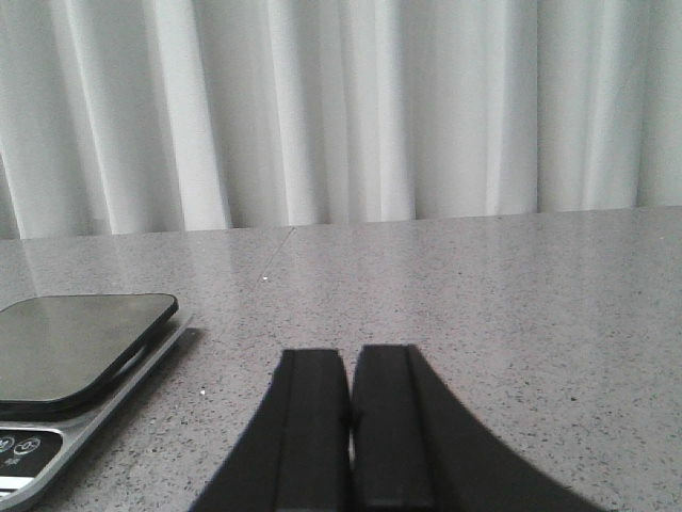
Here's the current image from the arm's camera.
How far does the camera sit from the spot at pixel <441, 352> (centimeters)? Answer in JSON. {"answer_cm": 36.7}
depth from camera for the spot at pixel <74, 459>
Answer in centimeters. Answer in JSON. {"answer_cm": 28.4}
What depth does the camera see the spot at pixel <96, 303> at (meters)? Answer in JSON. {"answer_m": 0.402}
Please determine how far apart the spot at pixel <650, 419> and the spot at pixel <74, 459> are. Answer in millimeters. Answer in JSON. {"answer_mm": 310}
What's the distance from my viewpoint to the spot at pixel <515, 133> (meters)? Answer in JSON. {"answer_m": 0.668}
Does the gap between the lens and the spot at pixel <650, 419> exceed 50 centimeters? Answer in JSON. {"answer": false}
